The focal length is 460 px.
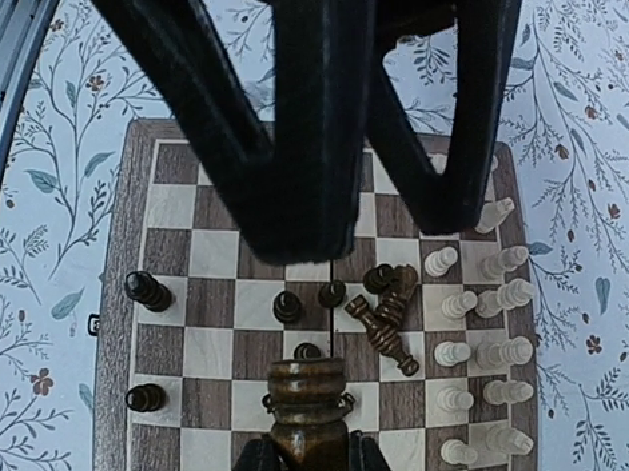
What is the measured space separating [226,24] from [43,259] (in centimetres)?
24.7

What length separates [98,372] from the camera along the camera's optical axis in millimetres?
247

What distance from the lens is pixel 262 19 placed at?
37.1 cm

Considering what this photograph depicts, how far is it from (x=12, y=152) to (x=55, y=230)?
0.084 m

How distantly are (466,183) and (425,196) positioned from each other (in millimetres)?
12

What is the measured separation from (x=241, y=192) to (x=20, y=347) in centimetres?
28.9

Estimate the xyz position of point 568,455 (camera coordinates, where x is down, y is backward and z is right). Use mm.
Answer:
(169, -285, 194)

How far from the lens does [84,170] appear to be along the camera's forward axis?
30.9 cm

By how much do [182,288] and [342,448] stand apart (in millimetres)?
202

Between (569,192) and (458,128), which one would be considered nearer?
(458,128)

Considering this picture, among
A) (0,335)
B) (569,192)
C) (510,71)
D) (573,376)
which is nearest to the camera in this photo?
(0,335)

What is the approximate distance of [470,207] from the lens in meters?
0.105

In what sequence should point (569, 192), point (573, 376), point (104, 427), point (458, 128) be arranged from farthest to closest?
point (569, 192) → point (573, 376) → point (104, 427) → point (458, 128)

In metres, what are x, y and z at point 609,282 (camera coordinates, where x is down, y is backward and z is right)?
(0.041, -0.333, 0.252)

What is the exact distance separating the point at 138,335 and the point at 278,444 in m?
0.198

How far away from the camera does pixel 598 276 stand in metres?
0.333

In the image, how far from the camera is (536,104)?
1.244 ft

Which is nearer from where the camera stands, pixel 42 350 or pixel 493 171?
pixel 42 350

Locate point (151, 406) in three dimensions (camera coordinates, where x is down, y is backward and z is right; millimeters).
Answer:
(93, -224, -88)

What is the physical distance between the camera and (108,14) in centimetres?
7.0

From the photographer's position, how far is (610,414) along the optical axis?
11.72 inches

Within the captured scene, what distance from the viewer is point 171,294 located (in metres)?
0.267

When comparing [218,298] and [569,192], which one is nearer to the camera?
[218,298]
